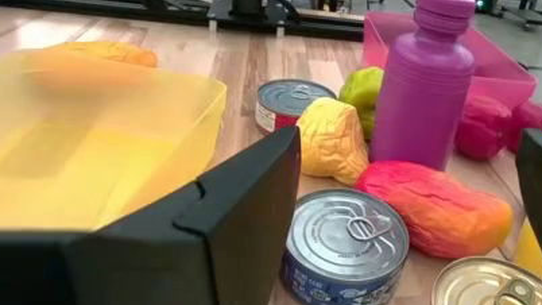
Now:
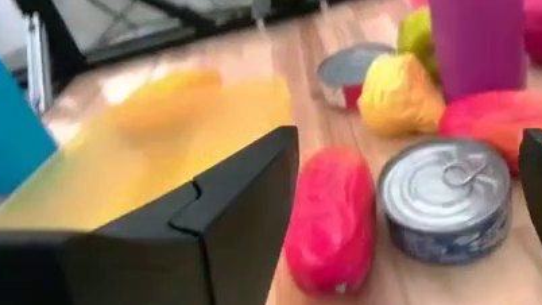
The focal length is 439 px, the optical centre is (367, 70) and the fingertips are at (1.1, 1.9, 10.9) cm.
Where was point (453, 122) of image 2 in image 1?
[372, 180]
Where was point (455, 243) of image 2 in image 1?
[340, 294]
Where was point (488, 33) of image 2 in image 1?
[429, 110]
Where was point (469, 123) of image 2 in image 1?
[386, 186]
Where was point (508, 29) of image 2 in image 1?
[448, 113]
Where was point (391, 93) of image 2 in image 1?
[323, 135]
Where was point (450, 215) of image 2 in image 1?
[345, 265]
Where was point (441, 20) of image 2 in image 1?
[391, 85]
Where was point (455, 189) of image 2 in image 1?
[356, 242]
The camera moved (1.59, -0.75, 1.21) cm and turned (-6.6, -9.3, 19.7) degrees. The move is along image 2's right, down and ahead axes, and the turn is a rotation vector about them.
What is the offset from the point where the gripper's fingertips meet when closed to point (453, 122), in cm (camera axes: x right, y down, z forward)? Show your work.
Match in image 1: (372, 180)
Lens distortion: small
Without the rotation = (372, 180) rotated by (6.6, 9.3, -19.7) degrees = (470, 110)
Disparity in x = 470 - 453 = 17 px
Pixels from centre = 470 - 367 = 103 px
Depth = (focal length * move right - pixels from centre * move ahead) / disparity = (439 * 1.59 - 103 * 1.21) / 17 = (698.01 - 124.63) / 17 = 573.38 / 17 = 33.7 cm
Right of the camera = (x - centre x) * depth / focal length = (453 - 367) * 33.7 / 439 = 6.6 cm
Down from the camera = (y - centre y) * depth / focal length = (122 - 70) * 33.7 / 439 = 4.0 cm
From the fingertips = (right, down, depth) - fingertips = (6.6, 4.0, 33.7) - (1.1, 1.9, 10.9) = (5.5, 2.1, 22.8) cm
Would closing now pinch that exact spot? no
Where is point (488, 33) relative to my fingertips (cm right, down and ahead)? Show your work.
Match in image 1: (429, 110)
Lens distortion: small
Without the rotation = (429, 110) rotated by (6.6, 9.3, -19.7) degrees = (504, 24)
Disparity in x = 504 - 488 = 16 px
Pixels from centre = 504 - 367 = 137 px
Depth = (focal length * move right - pixels from centre * move ahead) / disparity = (439 * 1.59 - 137 * 1.21) / 16 = (698.01 - 165.77) / 16 = 532.24 / 16 = 33.3 cm
Right of the camera = (x - centre x) * depth / focal length = (488 - 367) * 33.3 / 439 = 9.2 cm
Down from the camera = (y - centre y) * depth / focal length = (33 - 70) * 33.3 / 439 = -2.8 cm
From the fingertips = (right, down, depth) - fingertips = (9.2, -2.8, 33.3) - (1.1, 1.9, 10.9) = (8.1, -4.7, 22.4) cm
Would closing now pinch that exact spot? no
